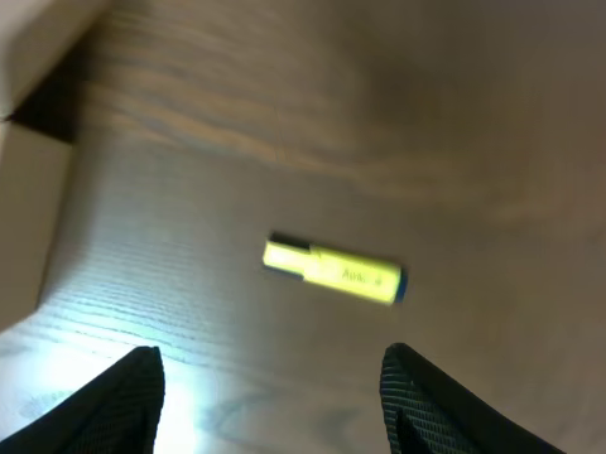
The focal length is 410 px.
From the end effector fingertips to the yellow highlighter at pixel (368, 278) it is 238 millimetres.
